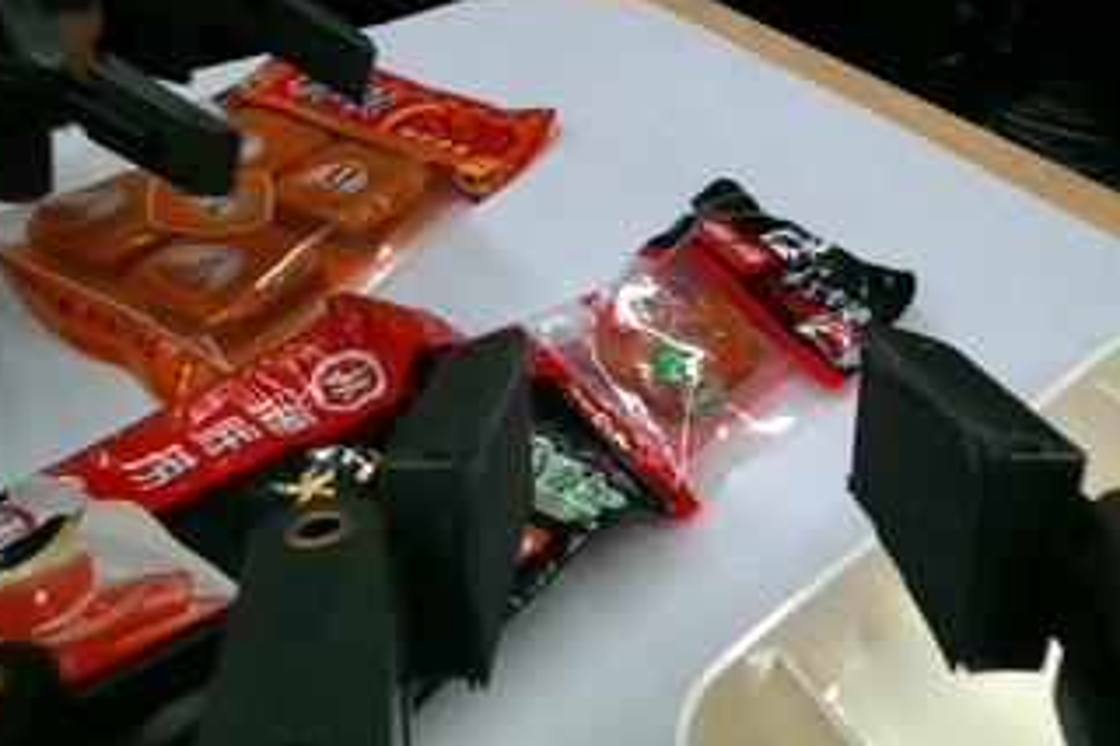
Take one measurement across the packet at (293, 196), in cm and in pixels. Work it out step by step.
Physical size ≈ 24.8 cm
Endpoints: (35, 317), (488, 106)
Size in the image = sqrt((488 - 35)^2 + (317 - 106)^2) = 500 px
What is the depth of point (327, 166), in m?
0.382
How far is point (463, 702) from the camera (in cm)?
21.7
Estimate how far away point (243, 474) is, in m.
0.238
